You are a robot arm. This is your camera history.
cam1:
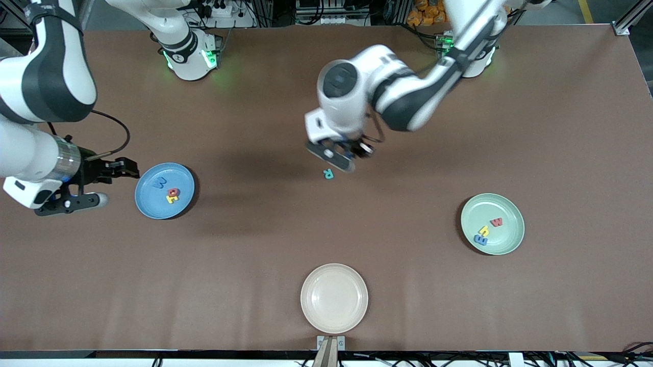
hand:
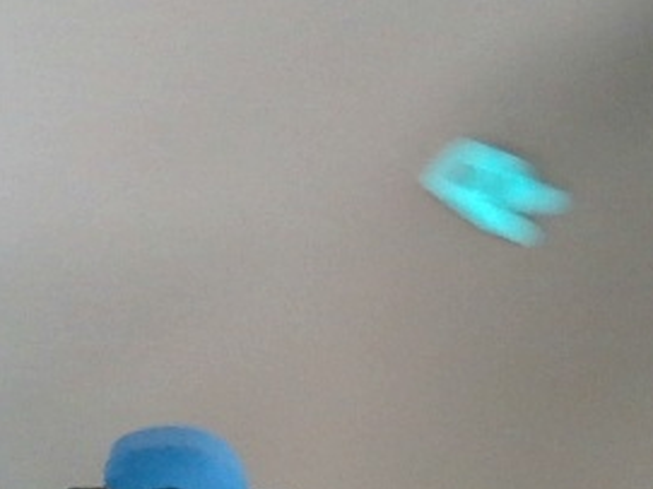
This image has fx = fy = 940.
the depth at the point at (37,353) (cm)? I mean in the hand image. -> 37.1 cm.
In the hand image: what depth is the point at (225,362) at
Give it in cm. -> 37.5 cm.
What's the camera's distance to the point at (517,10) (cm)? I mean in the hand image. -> 34.3 cm.
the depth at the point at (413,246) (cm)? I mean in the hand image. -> 36.6 cm.
